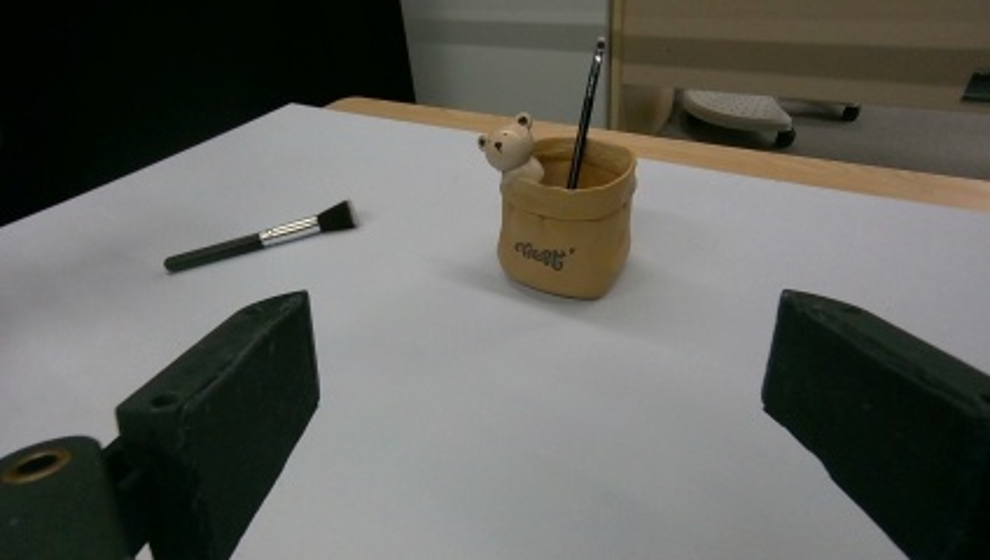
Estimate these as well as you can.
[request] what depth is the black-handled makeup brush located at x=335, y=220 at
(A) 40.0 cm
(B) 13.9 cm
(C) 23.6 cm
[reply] A
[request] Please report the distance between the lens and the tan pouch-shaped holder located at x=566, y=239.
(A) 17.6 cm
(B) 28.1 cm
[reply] B
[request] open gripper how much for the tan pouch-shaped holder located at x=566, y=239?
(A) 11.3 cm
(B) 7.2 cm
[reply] B
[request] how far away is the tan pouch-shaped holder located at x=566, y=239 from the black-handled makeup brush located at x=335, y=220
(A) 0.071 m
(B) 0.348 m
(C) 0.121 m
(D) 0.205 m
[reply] D
